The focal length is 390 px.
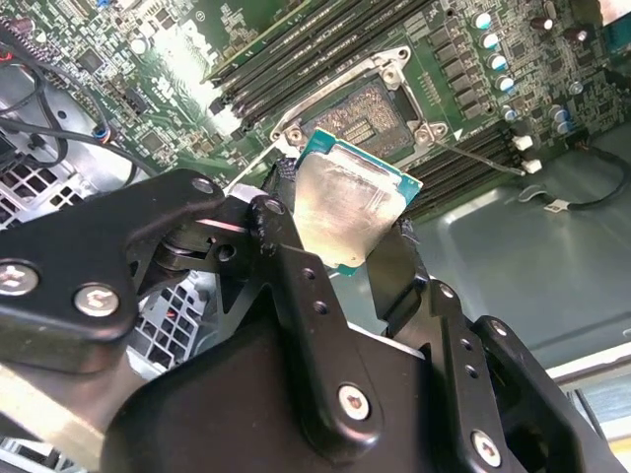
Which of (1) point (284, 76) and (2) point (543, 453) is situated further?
(1) point (284, 76)

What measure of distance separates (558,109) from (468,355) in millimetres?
222

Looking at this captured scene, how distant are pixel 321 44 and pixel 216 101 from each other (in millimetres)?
71

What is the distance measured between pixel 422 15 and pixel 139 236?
0.212 m

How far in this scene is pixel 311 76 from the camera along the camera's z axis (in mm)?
239

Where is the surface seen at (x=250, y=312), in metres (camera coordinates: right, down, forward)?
(-0.015, 0.019, 0.093)

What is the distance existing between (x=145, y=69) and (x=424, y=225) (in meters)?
0.221

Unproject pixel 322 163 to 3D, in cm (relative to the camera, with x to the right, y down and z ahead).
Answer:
(0.3, -2.5, 13.6)

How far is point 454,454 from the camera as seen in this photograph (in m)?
0.064

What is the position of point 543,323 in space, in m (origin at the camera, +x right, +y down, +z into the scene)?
(0.116, 0.045, 0.196)

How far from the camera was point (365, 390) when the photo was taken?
0.065 metres

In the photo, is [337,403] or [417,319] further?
[417,319]

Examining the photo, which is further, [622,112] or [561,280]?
[622,112]

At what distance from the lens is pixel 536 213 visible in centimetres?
25.2

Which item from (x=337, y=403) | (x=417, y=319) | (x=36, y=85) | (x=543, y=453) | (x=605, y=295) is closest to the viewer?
(x=337, y=403)

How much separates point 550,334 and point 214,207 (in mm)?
176

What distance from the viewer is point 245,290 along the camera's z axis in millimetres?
98

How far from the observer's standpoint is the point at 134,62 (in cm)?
23.8

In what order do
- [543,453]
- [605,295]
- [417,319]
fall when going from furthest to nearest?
[605,295] > [417,319] > [543,453]

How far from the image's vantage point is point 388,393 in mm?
76

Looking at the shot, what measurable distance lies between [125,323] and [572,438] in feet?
0.300

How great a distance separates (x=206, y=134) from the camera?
0.264 meters

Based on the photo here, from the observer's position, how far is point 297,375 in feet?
0.219
